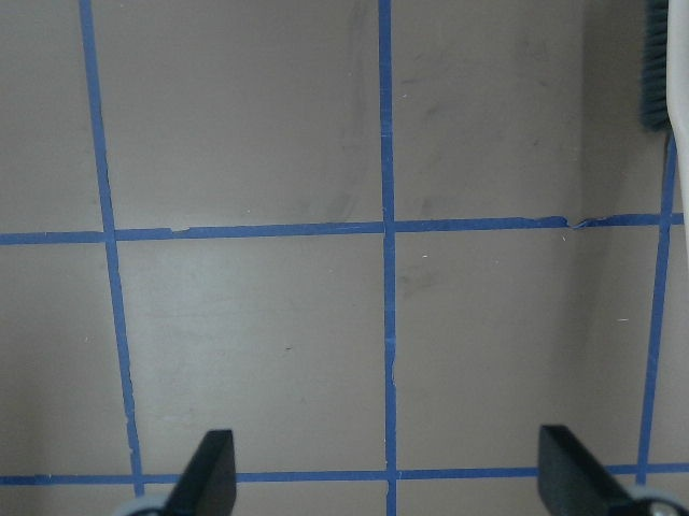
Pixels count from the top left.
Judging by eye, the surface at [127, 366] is 46.2 cm from the camera.
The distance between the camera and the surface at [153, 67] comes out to 40.9 cm.
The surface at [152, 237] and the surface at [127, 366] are 12.6 cm apart.
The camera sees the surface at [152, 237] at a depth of 43.7 cm.
